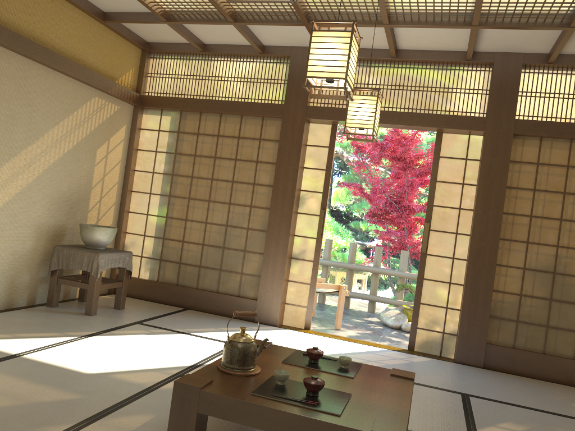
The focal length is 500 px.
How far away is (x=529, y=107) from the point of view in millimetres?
4740

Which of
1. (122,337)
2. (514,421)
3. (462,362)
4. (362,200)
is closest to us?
(514,421)

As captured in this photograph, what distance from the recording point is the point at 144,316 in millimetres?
4891

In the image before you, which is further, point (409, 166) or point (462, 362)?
point (409, 166)

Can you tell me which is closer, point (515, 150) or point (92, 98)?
point (515, 150)

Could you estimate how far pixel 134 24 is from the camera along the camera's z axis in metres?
5.35

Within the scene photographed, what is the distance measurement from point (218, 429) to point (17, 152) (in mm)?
3168

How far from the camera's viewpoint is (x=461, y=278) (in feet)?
16.2

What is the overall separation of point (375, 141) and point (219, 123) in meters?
2.40

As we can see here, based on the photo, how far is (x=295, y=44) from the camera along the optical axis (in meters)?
5.30

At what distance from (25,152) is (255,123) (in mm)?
2307

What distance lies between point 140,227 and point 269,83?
7.39 ft

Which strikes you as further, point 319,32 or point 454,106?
point 454,106

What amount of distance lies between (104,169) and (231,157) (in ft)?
4.61

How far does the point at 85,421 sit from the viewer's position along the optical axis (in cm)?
246

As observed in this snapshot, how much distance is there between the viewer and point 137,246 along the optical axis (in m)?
5.88

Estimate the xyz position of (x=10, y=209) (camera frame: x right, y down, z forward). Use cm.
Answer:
(-244, -5, 438)

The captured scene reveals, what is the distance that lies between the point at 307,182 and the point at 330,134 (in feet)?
1.87

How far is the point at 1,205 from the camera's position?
4289 millimetres

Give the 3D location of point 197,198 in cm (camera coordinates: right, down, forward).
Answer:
(-102, -19, 569)

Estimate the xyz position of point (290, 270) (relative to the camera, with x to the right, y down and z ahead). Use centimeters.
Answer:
(3, 60, 545)

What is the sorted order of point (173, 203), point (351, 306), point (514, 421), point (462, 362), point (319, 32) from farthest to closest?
1. point (351, 306)
2. point (173, 203)
3. point (462, 362)
4. point (514, 421)
5. point (319, 32)

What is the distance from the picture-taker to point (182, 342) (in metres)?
4.14
